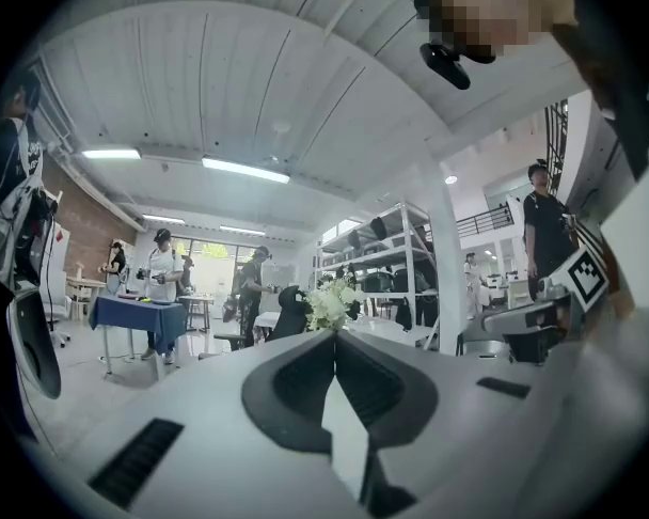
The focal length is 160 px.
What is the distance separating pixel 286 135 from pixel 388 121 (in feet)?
4.152

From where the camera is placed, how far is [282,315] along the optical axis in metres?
1.202

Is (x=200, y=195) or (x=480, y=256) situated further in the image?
(x=480, y=256)

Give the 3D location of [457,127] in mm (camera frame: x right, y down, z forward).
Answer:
(1551, -1552, 1199)

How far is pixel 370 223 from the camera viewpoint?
1.648 meters

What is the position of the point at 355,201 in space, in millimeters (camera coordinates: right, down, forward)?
(600, -1120, 2942)

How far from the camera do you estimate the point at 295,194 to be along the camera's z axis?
10.186ft

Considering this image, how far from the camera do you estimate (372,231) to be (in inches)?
80.49

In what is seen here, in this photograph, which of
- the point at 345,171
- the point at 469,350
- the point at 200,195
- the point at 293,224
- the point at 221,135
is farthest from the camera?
the point at 293,224

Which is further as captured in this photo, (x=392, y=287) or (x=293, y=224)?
(x=293, y=224)

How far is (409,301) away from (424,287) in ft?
1.147

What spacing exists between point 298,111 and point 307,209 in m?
2.367

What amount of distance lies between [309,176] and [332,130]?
0.984 metres

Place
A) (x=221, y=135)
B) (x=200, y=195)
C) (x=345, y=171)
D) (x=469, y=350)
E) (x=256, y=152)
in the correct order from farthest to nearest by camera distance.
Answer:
(x=200, y=195), (x=345, y=171), (x=256, y=152), (x=221, y=135), (x=469, y=350)

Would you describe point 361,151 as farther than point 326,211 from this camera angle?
No

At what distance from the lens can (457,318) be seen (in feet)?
3.900

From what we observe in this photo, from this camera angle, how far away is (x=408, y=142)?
5.597ft

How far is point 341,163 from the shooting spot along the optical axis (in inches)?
88.42

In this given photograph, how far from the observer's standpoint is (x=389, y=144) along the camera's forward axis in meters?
1.796

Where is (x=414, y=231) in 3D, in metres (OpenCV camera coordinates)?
(0.860, -0.267, 1.395)

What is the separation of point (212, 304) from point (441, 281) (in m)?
5.160

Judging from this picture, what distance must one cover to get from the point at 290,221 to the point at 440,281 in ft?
12.437

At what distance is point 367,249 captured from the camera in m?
2.105
